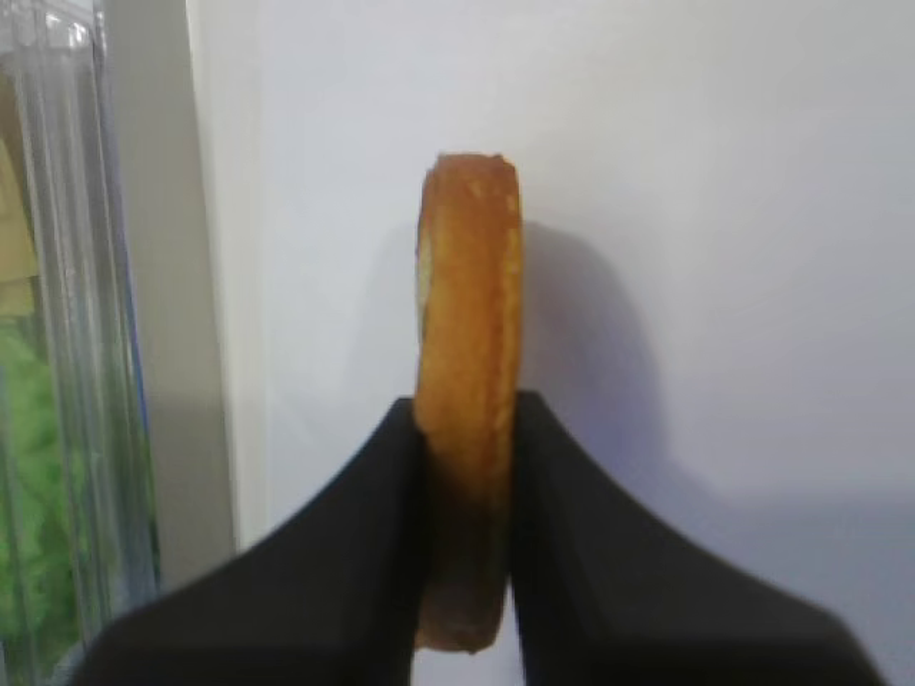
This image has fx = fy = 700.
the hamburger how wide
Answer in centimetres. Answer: 1.5 centimetres
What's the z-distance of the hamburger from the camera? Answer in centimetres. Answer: 10.2 centimetres
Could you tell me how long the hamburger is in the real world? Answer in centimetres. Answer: 8.0 centimetres
